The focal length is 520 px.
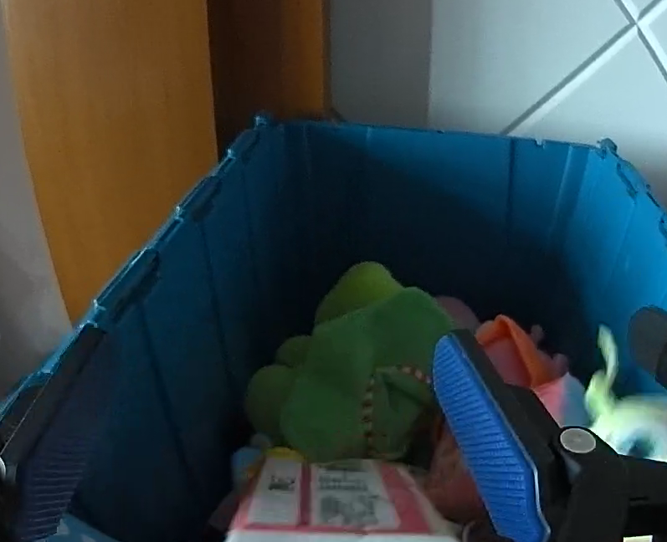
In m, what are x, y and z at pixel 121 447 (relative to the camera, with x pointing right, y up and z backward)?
(-0.118, -0.105, -0.268)

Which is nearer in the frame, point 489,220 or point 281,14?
point 281,14

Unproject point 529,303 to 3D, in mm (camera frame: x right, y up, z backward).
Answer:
(252, -47, -634)

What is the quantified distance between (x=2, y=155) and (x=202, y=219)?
2.472ft

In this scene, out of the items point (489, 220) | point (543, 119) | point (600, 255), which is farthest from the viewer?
point (543, 119)

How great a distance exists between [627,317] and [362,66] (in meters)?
0.459

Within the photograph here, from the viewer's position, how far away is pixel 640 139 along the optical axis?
64.5 centimetres

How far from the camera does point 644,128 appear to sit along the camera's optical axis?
25.03 inches

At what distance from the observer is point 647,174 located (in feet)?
2.201

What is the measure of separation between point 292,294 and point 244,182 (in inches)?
7.52

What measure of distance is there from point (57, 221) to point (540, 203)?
655 millimetres

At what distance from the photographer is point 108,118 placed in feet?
1.888

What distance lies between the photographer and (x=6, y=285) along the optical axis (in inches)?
40.26

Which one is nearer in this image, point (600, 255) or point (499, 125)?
point (600, 255)

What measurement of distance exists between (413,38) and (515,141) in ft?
0.680

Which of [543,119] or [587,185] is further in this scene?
[543,119]

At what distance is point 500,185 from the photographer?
56.3 cm

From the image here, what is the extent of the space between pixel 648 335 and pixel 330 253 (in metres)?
0.516

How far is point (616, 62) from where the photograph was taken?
1.950 feet

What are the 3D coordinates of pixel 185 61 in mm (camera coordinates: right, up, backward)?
(-164, 232, -525)

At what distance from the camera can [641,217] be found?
400 millimetres

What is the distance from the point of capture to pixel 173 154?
23.22 inches

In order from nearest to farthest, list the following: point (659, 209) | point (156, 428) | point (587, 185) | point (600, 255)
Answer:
point (156, 428), point (659, 209), point (600, 255), point (587, 185)
